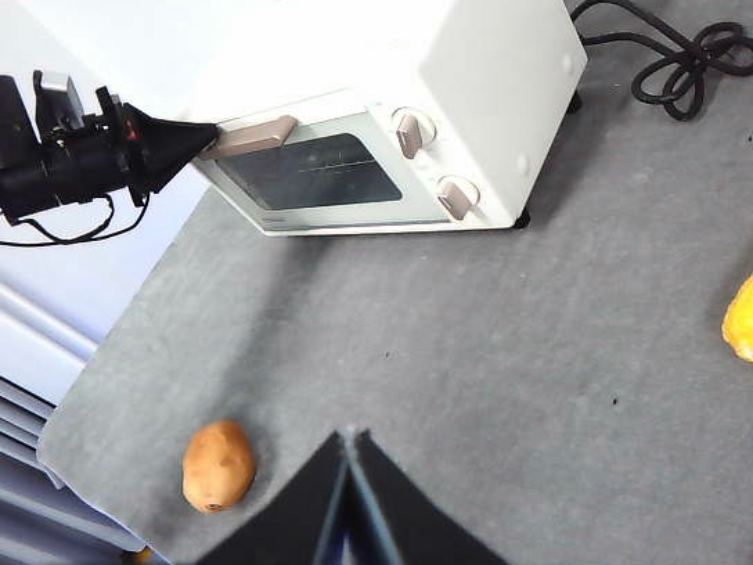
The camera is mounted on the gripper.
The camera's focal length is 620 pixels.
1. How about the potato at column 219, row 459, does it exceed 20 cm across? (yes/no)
No.
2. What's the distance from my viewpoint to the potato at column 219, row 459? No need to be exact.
Around 56 cm.
